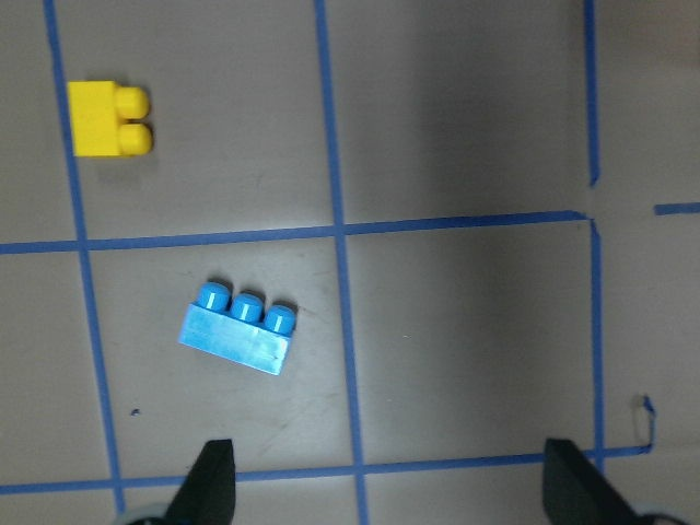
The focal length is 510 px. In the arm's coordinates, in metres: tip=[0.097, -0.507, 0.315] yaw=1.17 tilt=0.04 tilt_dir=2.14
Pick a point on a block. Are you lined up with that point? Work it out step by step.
Block: pixel (226, 333)
Spot straight below the gripper: (361, 296)
Error right in the picture ≈ -0.123 m
Error up in the picture ≈ -0.026 m
Picture right, in the arm's axes = (cos(yaw), sin(yaw)) = (cos(1.17), sin(1.17)) = (0.390, 0.921)
Picture up, in the arm's axes = (-sin(yaw), cos(yaw)) = (-0.921, 0.390)
Move = error right * picture right + error up * picture up = -0.123 * (0.390, 0.921) + (-0.026) * (-0.921, 0.390) = (-0.024, -0.123) m
Target = tip + move = (0.097, -0.507) + (-0.024, -0.123) = (0.073, -0.630) m
Distance to move = sqrt((-0.024)^2 + (-0.123)^2) = 0.125 m
Lined up (within 0.02 m)? 0.125 >= 0.02, so no
